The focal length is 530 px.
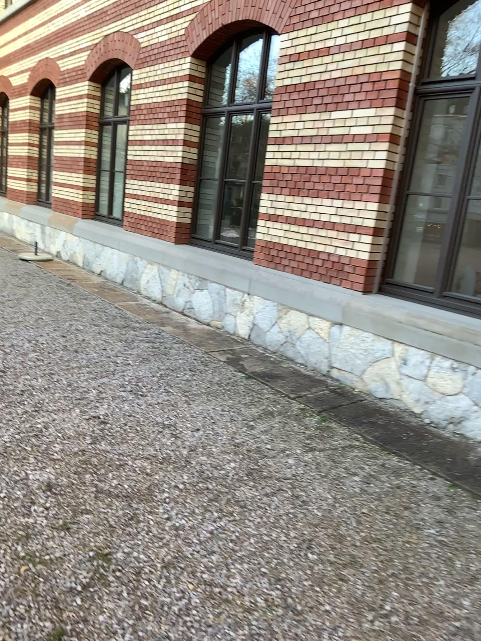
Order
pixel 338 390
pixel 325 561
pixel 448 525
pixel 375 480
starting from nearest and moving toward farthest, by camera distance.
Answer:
pixel 325 561 → pixel 448 525 → pixel 375 480 → pixel 338 390

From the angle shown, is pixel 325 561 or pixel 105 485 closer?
pixel 325 561

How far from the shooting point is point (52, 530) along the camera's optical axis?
2379 mm

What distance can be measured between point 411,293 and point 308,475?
6.95ft

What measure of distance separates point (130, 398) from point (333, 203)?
8.29ft

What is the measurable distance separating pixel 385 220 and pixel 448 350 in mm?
1267

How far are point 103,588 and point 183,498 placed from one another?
2.37ft

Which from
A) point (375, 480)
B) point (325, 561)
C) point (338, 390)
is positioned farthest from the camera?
point (338, 390)

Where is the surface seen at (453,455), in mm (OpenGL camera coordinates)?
(1419, -944, -3531)

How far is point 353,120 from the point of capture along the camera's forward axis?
4.67m

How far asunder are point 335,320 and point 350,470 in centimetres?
185

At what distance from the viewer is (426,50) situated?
4359mm

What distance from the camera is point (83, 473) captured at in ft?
9.43

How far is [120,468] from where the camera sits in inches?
117

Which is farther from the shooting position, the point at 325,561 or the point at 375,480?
the point at 375,480

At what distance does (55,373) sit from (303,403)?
6.57ft

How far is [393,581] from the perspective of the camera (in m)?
2.33

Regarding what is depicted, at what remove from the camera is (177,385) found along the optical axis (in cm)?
431

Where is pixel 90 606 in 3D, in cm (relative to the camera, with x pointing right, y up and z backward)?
(-56, -110, -200)

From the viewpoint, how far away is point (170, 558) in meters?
2.30

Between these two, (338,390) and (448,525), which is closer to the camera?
(448,525)

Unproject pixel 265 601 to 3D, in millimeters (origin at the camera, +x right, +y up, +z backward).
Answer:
(104, -1152, -2131)

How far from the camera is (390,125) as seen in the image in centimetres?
446
